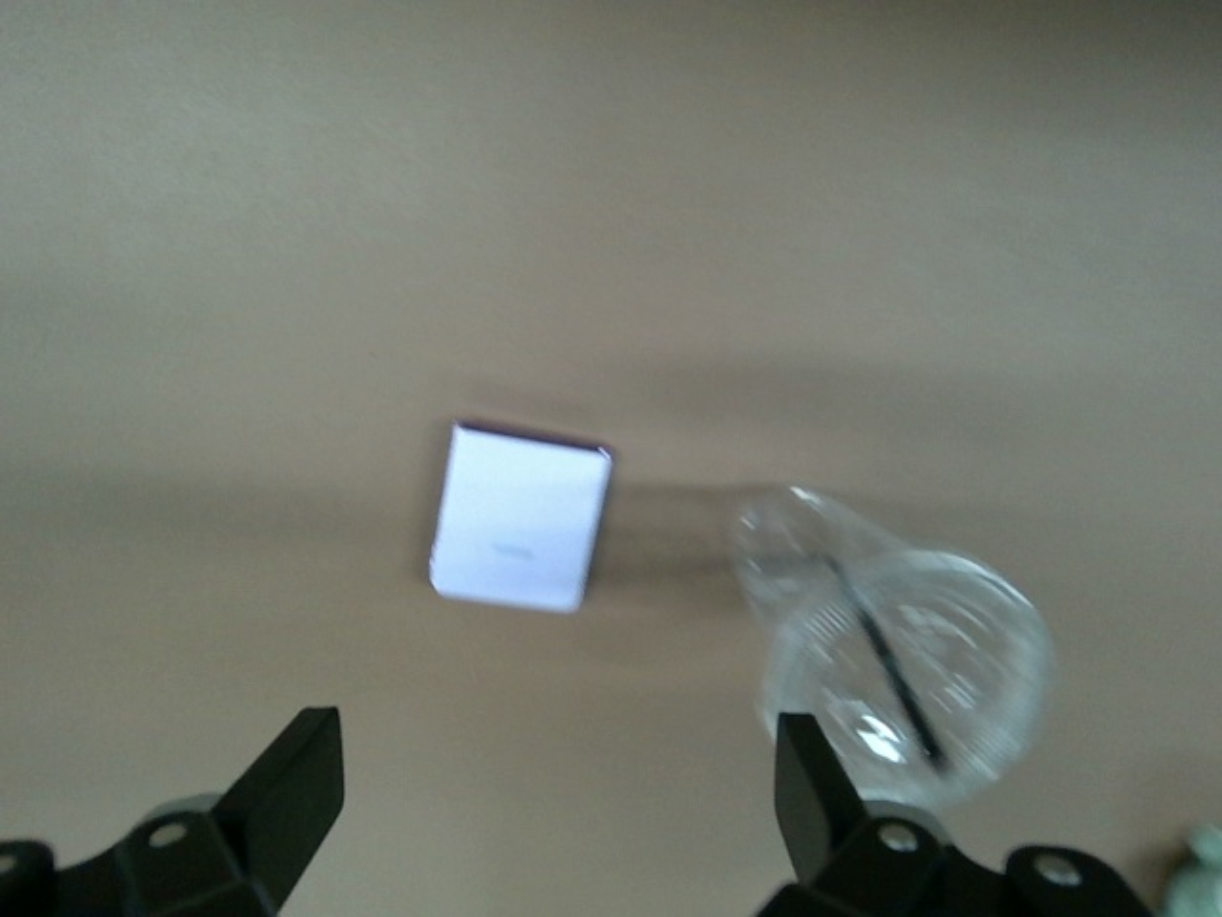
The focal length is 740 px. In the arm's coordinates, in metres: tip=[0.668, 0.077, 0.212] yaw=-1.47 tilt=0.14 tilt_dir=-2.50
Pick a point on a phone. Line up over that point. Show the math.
Phone: at (520, 520)
Where the gripper would land: (559, 485)
Offset right in the image ≈ -0.020 m
Offset up in the image ≈ -0.017 m
Image right, in the arm's axes = (cos(yaw), sin(yaw)) = (cos(-1.47), sin(-1.47)) = (0.101, -0.995)
Image up, in the arm's axes = (-sin(yaw), cos(yaw)) = (0.995, 0.101)
Move = offset right × image right + offset up × image up = -0.020 × (0.101, -0.995) + (-0.017) × (0.995, 0.101) = (-0.019, 0.018) m
Target = tip + move = (0.668, 0.077) + (-0.019, 0.018) = (0.649, 0.095) m
Length of the move = √((-0.019)² + 0.018²) = 0.026 m
Lined up to begin with (within 0.02 m)? 0.026 ≥ 0.02, so no
